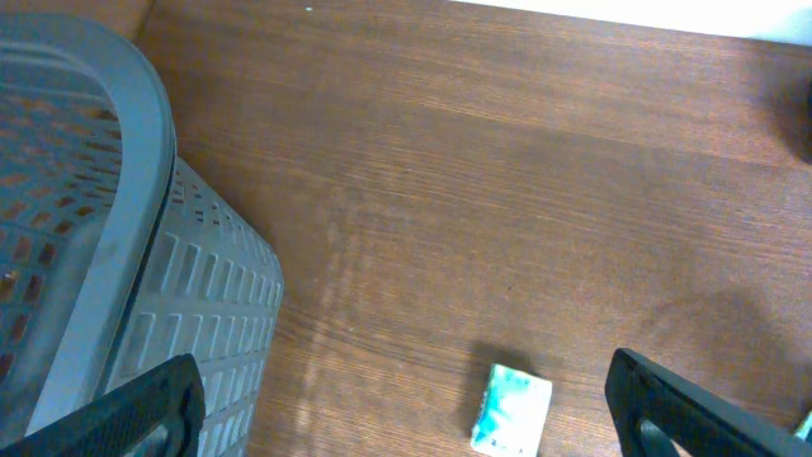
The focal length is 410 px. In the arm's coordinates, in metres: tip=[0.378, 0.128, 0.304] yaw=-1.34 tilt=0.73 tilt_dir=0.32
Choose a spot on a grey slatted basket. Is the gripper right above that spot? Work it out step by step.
Grey slatted basket: at (142, 273)
Spot straight below the gripper: (433, 352)
Error right in the image ≈ -0.103 m
Error up in the image ≈ 0.031 m
Image right, in the arm's axes = (cos(yaw), sin(yaw)) = (cos(-1.34), sin(-1.34)) = (0.229, -0.973)
Image up, in the arm's axes = (-sin(yaw), cos(yaw)) = (0.973, 0.229)
Move = error right · image right + error up · image up = -0.103 · (0.229, -0.973) + 0.031 · (0.973, 0.229) = (0.007, 0.107) m
Goal = tip + move = (0.378, 0.128) + (0.007, 0.107) = (0.385, 0.235) m
Distance to move = √(0.007² + 0.107²) = 0.107 m
Lined up (within 0.02 m)? 0.107 ≥ 0.02, so no
